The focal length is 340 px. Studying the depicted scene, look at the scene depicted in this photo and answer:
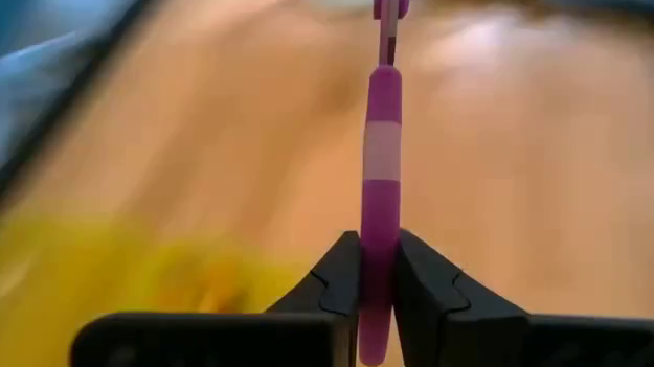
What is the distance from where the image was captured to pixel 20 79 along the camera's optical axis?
35.6cm

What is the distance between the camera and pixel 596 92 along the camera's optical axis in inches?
18.56

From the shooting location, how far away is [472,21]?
51.0cm

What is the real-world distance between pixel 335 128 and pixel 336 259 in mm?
321

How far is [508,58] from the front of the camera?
0.482m

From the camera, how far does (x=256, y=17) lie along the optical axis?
1.512ft

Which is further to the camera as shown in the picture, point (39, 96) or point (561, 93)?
point (561, 93)

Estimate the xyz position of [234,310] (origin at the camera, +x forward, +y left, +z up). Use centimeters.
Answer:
(28.9, 7.9, -10.9)

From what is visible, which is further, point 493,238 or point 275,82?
point 275,82

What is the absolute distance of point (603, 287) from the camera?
340 mm

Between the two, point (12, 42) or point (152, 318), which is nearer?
point (152, 318)

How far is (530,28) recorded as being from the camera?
51.9 centimetres

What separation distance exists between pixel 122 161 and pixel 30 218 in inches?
3.52

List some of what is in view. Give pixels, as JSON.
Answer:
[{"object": "pale pink band", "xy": [381, 152]}]

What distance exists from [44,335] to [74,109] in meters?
0.226

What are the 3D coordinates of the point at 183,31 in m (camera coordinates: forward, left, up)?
(0.432, 0.183, 0.194)

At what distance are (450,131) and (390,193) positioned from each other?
1.138 feet

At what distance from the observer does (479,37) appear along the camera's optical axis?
1.624 ft
